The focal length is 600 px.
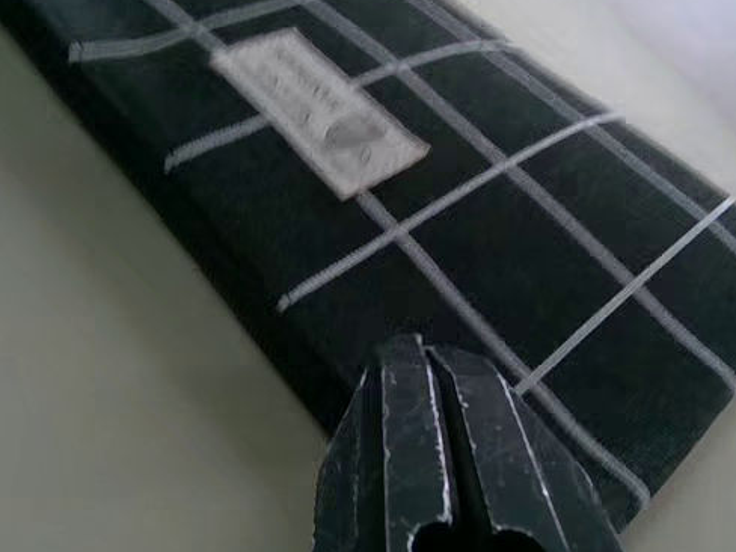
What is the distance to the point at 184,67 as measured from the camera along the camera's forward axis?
0.463 ft

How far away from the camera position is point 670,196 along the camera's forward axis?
147mm

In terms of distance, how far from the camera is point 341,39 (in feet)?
0.515

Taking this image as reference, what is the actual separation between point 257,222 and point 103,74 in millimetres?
55

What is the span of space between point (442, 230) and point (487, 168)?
0.023m

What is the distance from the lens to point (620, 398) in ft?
0.369

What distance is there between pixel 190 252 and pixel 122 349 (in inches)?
1.05

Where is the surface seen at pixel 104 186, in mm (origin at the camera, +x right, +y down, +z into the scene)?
(-65, -22, 149)

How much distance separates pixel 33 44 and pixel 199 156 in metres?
0.063

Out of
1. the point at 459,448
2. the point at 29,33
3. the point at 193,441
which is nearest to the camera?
the point at 459,448

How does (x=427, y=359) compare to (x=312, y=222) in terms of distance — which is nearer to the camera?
(x=427, y=359)

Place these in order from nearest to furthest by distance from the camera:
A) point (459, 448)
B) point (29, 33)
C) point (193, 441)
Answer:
point (459, 448), point (193, 441), point (29, 33)

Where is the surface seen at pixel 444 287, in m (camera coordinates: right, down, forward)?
(0.015, 0.002, 0.119)

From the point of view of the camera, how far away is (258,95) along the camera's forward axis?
13.9 centimetres

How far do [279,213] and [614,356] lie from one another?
7.3 centimetres

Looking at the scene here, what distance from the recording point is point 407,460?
63 mm

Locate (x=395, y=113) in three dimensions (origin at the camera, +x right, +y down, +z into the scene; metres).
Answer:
(0.007, -0.039, 0.144)

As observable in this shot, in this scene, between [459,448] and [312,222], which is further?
[312,222]

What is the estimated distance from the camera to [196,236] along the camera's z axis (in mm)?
128

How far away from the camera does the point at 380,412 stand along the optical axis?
2.74 inches

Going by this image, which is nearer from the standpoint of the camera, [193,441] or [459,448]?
[459,448]

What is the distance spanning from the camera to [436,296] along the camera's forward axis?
11.7cm
